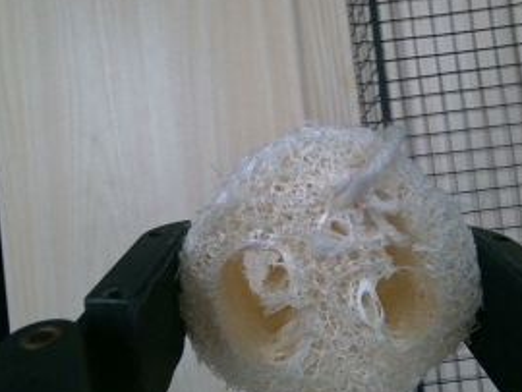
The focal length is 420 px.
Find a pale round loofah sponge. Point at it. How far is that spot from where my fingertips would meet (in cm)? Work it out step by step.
Where the fingertips would meet: at (312, 242), depth ≈ 11.2 cm
Pale round loofah sponge: at (329, 271), depth ≈ 7.1 cm
Forward = object depth - fingertip depth = 7.1 - 11.2 = -4.1 cm
Right of the fingertips ≈ 0.0 cm
Down from the fingertips ≈ 0.2 cm
Total distance = √(forward² + right² + down²) = √((-4.1)² + 0.0² + 0.2²) = 4.1 cm
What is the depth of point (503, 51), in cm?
27.0
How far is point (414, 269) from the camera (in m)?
0.071
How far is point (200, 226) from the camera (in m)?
0.073
